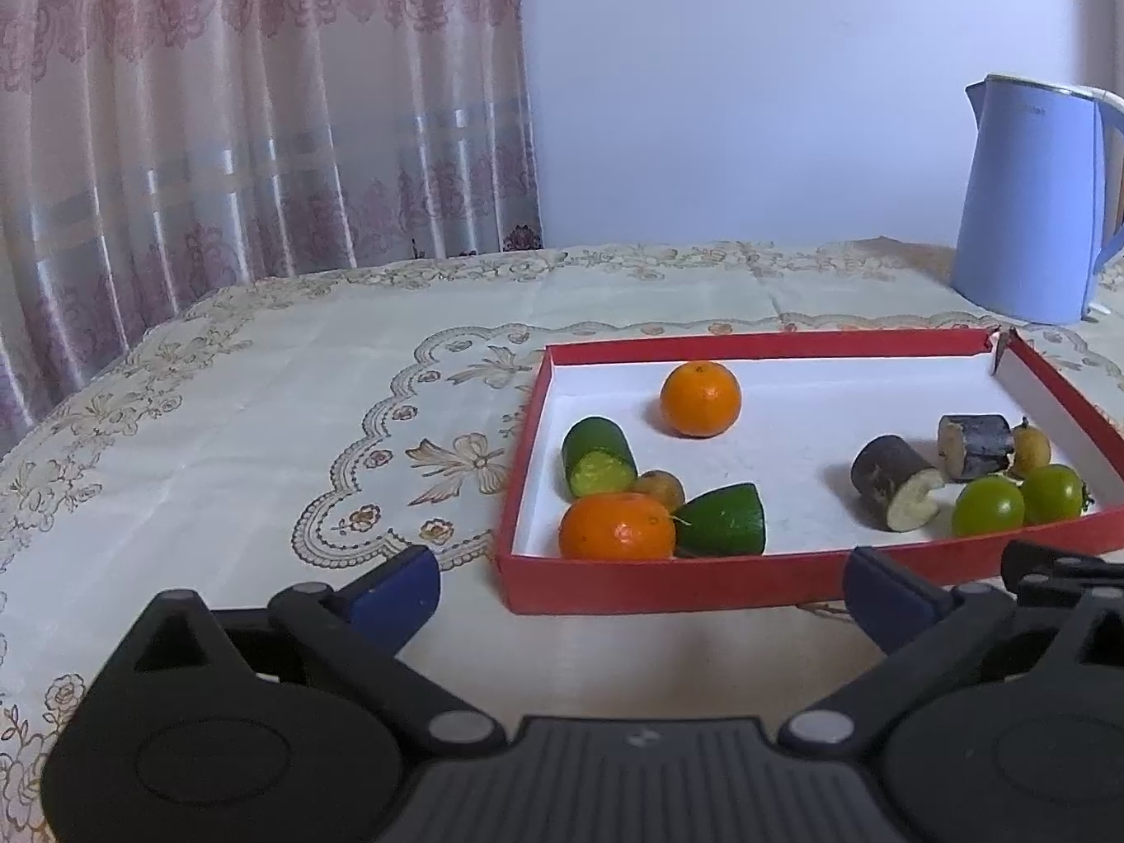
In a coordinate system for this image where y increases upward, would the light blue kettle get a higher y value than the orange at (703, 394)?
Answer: Yes.
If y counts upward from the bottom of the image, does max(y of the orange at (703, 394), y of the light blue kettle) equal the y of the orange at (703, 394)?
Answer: No.
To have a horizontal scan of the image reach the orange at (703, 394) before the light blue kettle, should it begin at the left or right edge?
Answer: Left.
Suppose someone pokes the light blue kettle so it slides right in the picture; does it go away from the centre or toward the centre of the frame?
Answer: Away from the centre.
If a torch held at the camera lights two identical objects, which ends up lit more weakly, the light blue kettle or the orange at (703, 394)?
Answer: The light blue kettle.
